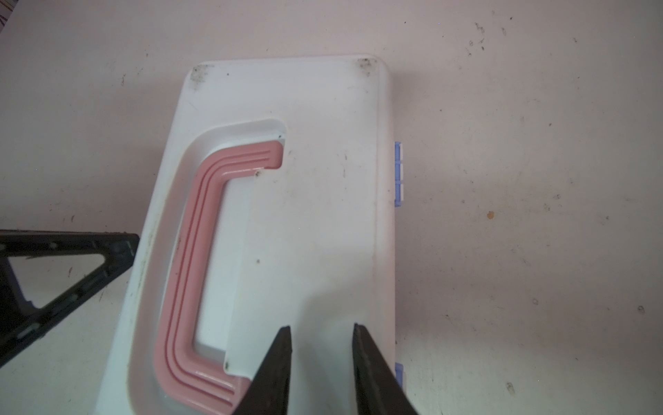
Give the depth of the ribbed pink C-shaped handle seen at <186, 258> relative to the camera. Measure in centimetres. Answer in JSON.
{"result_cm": 12.4}
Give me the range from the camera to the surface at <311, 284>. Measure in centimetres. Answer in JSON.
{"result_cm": 10.6}
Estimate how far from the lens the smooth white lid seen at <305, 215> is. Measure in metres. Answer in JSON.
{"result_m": 0.116}
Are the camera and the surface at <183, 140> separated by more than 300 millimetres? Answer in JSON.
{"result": false}
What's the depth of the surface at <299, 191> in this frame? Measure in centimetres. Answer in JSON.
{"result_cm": 12.0}
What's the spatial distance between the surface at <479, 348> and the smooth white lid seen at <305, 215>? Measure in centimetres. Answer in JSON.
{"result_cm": 20.2}
